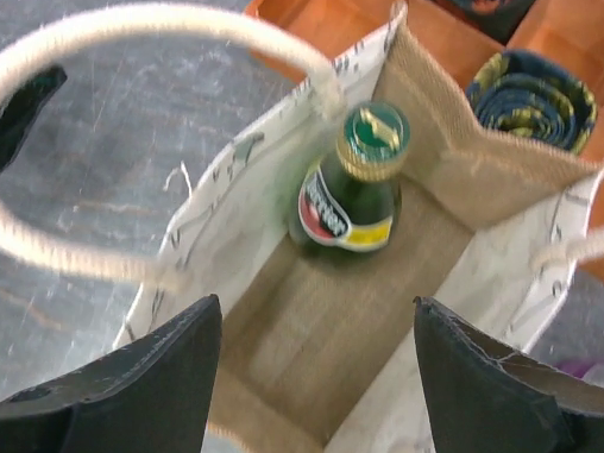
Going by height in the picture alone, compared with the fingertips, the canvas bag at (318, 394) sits lower.
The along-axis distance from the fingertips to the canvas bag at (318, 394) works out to 5.3 centimeters.
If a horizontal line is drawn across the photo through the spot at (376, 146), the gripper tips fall below it.
